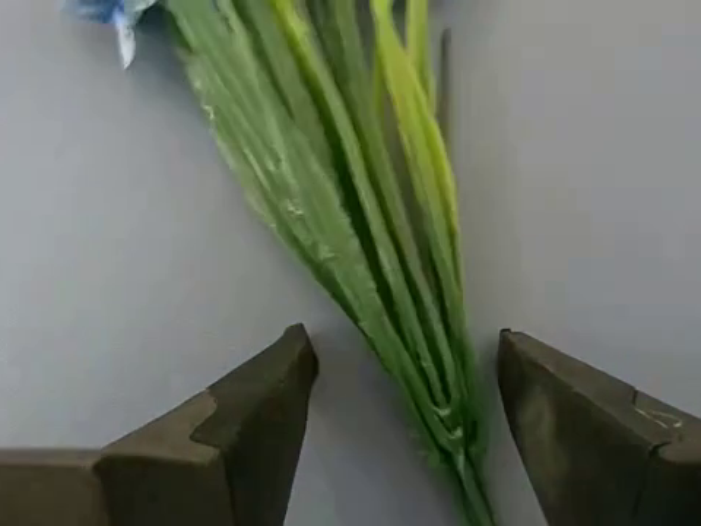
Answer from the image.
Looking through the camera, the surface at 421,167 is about 10.4 cm away.
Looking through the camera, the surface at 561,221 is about 11.6 cm away.
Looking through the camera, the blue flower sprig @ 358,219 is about 10.5 cm away.
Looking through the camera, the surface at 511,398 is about 9.6 cm away.
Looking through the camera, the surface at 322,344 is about 10.4 cm away.
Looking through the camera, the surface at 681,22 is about 12.8 cm away.
